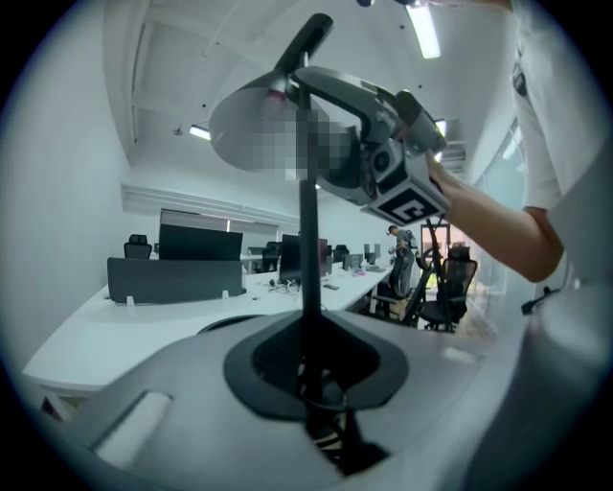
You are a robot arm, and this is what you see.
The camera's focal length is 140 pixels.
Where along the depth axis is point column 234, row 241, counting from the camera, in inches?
From where the picture was taken, point column 234, row 241 is about 45.2 inches away.
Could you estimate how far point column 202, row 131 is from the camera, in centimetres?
Seen from the camera, point column 202, row 131 lies at a depth of 176.7 centimetres.
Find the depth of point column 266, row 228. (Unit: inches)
Point column 266, row 228 appears at a camera distance of 198.5 inches.
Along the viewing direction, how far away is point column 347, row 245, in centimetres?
Looking through the camera, point column 347, row 245 is about 480.1 centimetres away.
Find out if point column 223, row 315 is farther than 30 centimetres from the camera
Yes
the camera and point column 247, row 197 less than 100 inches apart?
No
